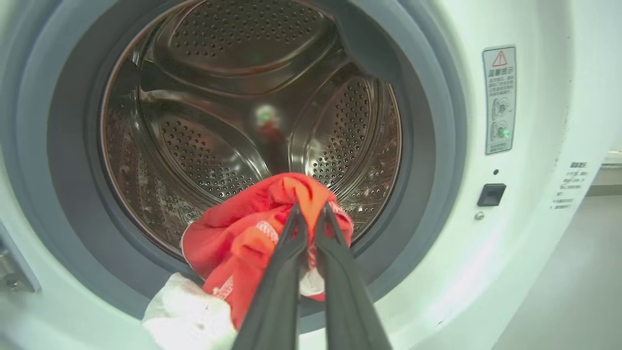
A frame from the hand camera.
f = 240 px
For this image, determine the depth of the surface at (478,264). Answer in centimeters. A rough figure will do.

24

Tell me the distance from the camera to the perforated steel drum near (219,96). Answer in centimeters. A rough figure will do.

48

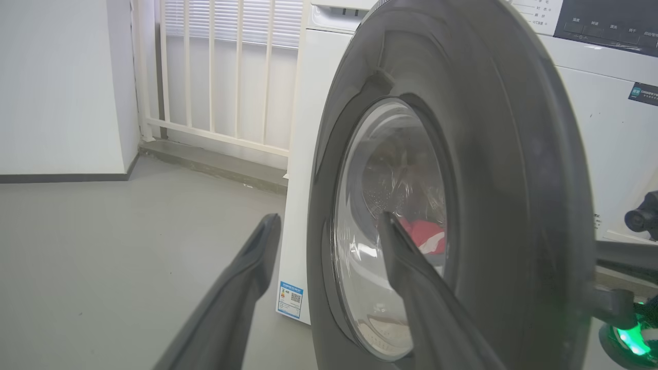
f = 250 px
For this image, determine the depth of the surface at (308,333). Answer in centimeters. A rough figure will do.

71

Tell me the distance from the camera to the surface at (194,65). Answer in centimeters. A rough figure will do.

158

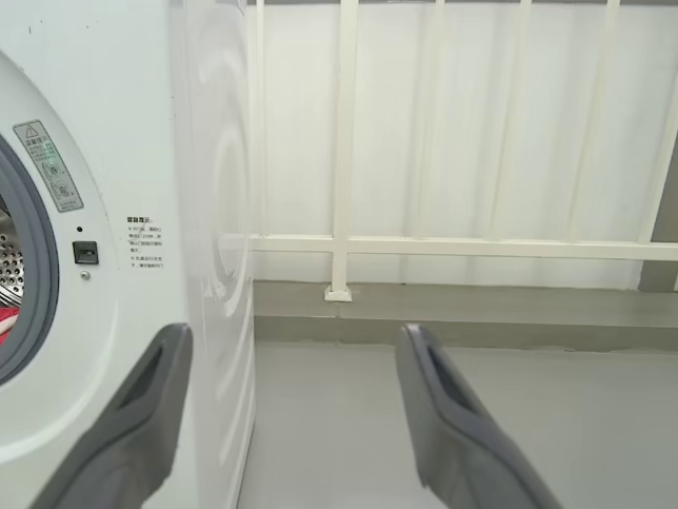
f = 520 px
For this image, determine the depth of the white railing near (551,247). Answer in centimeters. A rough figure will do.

146

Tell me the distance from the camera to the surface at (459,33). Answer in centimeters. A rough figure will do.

139

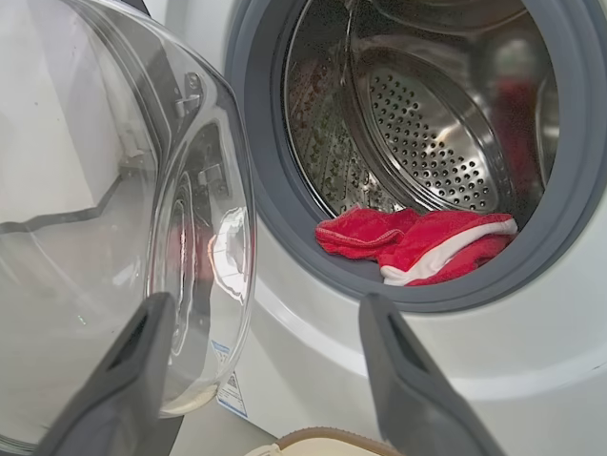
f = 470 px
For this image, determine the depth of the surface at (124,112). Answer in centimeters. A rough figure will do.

30

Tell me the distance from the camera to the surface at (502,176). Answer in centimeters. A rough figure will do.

73

